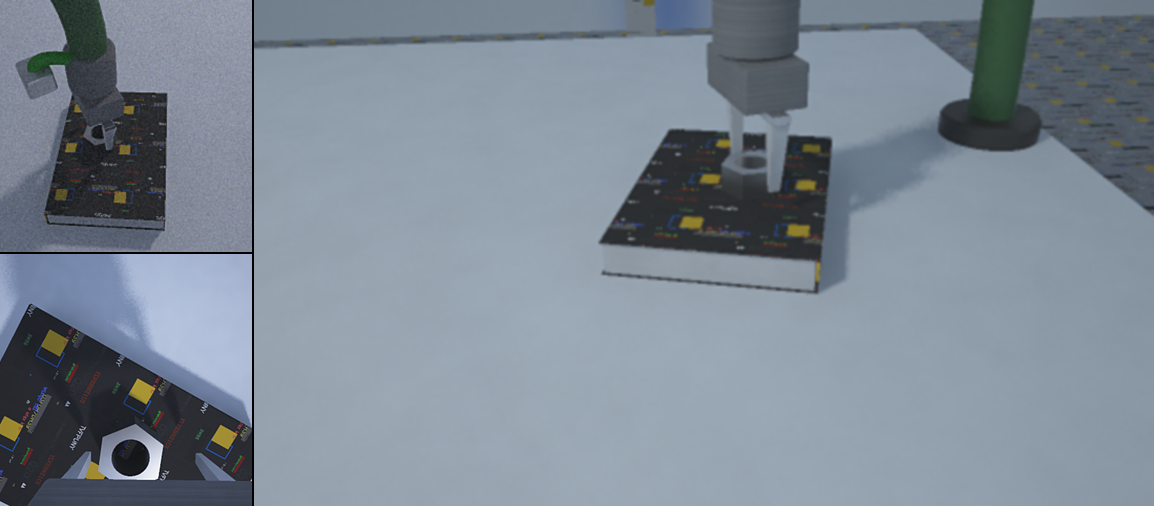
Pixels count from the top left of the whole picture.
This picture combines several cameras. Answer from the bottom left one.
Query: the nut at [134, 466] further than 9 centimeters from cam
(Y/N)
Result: Y
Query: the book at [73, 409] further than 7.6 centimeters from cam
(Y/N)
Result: Y
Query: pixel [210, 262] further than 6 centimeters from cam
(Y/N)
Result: Y
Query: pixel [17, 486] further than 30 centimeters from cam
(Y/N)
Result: N
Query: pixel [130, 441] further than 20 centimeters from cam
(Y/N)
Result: N
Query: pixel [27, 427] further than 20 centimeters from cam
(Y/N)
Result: N
